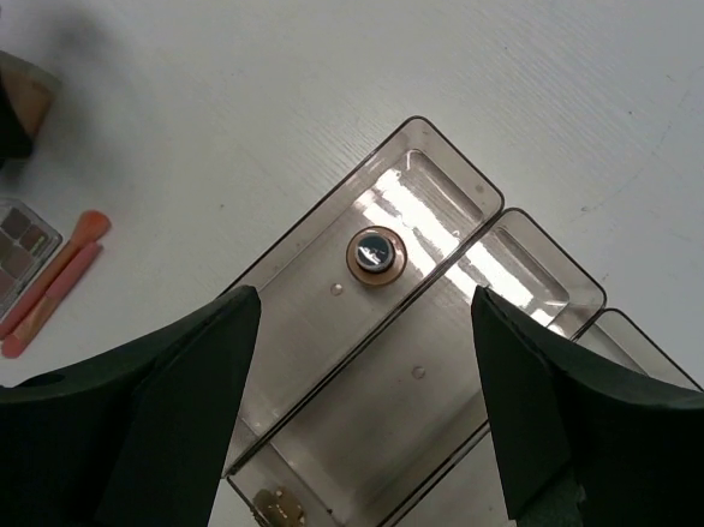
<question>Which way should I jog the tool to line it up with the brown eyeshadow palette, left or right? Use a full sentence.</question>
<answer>For alignment with the brown eyeshadow palette, the direction of travel is left.</answer>
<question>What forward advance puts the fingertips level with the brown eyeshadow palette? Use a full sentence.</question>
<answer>Along where the gripper points, the separation between its tips and the brown eyeshadow palette is 136 millimeters.</answer>
